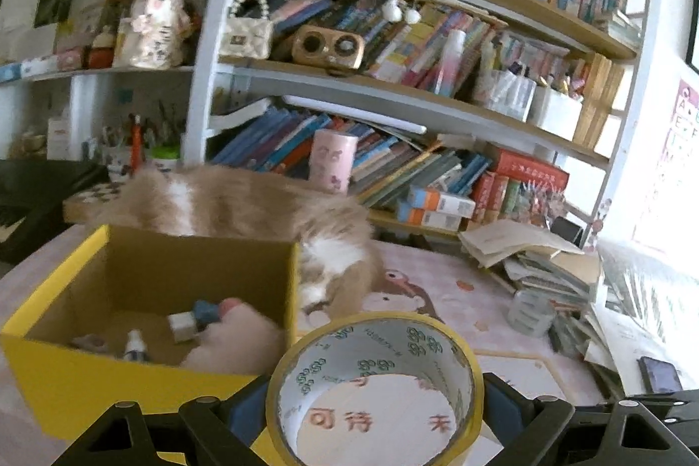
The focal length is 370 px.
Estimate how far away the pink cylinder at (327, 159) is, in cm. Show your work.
True size ≈ 8.7 cm
Edges: (310, 155), (352, 165)
Size in pixels = √((352 − 310)² + (165 − 155)²) = 43 px
Distance from the camera = focal length × true size / size in pixels = 370 × 8.7 / 43 = 74.9 cm
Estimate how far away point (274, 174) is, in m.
0.624
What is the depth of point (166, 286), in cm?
38.5
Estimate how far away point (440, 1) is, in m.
0.604
